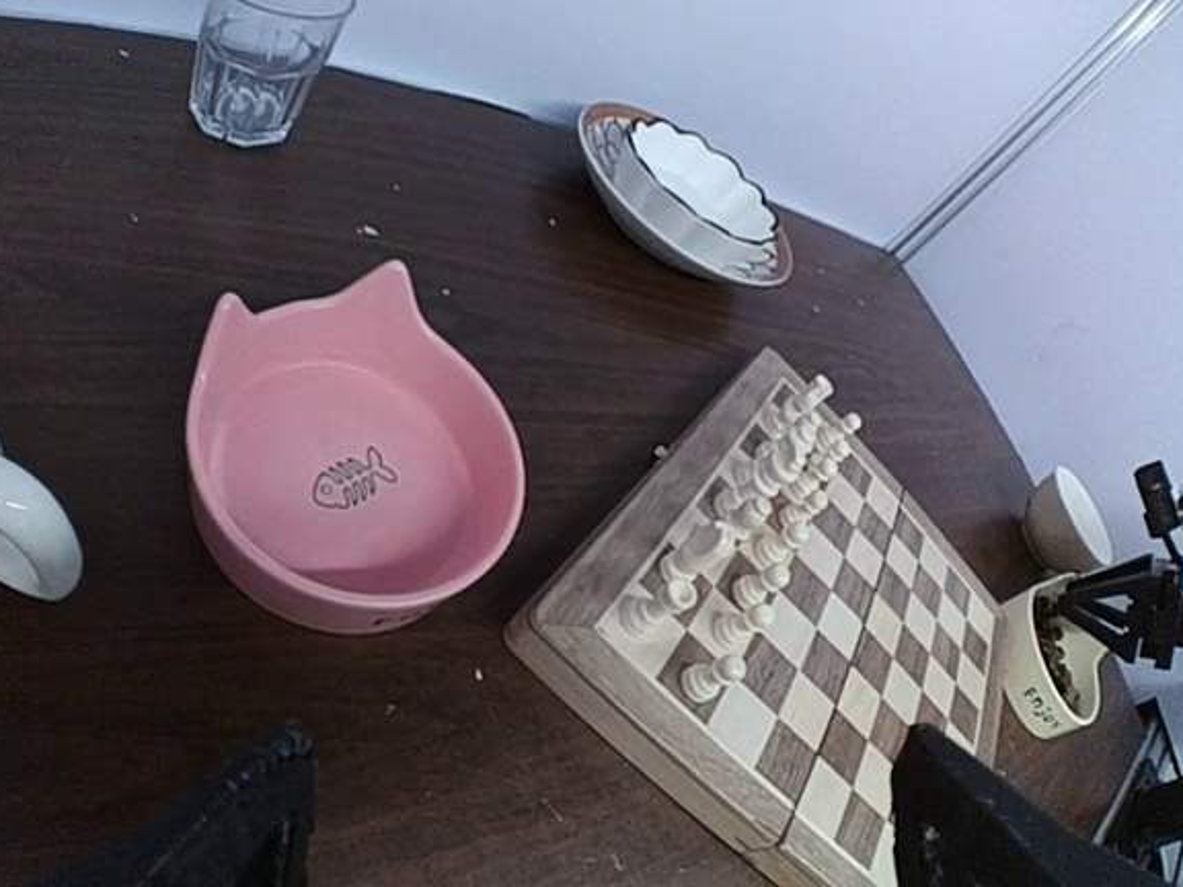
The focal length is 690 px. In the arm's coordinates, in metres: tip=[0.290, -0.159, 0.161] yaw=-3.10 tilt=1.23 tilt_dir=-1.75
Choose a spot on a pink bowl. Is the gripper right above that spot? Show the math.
Pink bowl: pixel (360, 487)
Going straight down, the gripper lands at: (366, 842)
Gap right in the image ≈ -0.029 m
Gap up in the image ≈ 0.127 m
Image right, in the arm's axes = (cos(yaw), sin(yaw)) = (cos(-3.10), sin(-3.10)) = (-0.999, -0.042)
Image up, in the arm's axes = (-sin(yaw), cos(yaw)) = (0.042, -0.999)
Move = gap right × image right + gap up × image up = -0.029 × (-0.999, -0.042) + 0.127 × (0.042, -0.999) = (0.034, -0.126) m
Goal = tip + move = (0.290, -0.159) + (0.034, -0.126) = (0.324, -0.285) m
Length of the move = √(0.034² + (-0.126)²) = 0.131 m
Lined up (within 0.02 m)? 0.131 ≥ 0.02, so no
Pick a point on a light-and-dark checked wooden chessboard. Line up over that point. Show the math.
Light-and-dark checked wooden chessboard: pixel (880, 645)
Going straight down, the gripper lands at: (366, 842)
Gap right in the image ≈ 0.252 m
Gap up in the image ≈ 0.119 m
Image right, in the arm's axes = (cos(yaw), sin(yaw)) = (cos(-3.10), sin(-3.10)) = (-0.999, -0.042)
Image up, in the arm's axes = (-sin(yaw), cos(yaw)) = (0.042, -0.999)
Move = gap right × image right + gap up × image up = 0.252 × (-0.999, -0.042) + 0.119 × (0.042, -0.999) = (-0.247, -0.129) m
Goal = tip + move = (0.290, -0.159) + (-0.247, -0.129) = (0.043, -0.288) m
Length of the move = √((-0.247)² + (-0.129)²) = 0.279 m
Already lined up (within 0.02 m)? 0.279 ≥ 0.02, so no
